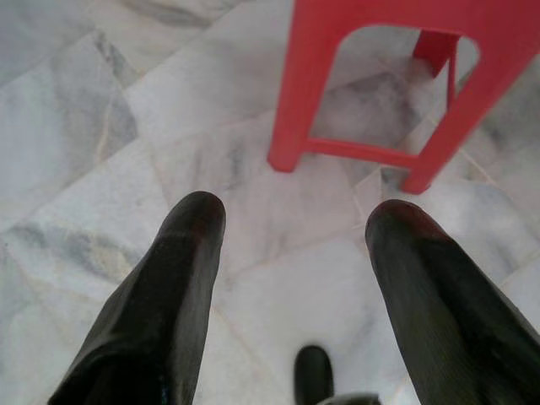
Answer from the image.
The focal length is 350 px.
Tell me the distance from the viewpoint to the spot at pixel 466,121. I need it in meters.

Depth: 0.484 meters.

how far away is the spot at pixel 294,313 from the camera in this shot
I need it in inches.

Its depth is about 25.5 inches.

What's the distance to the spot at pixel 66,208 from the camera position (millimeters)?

Close to 718 millimeters.

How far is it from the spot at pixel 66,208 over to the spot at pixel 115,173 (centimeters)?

Close to 12.3 centimeters.

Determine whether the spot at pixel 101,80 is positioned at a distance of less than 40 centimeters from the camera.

no

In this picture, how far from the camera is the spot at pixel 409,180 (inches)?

The spot at pixel 409,180 sits about 26.3 inches away.

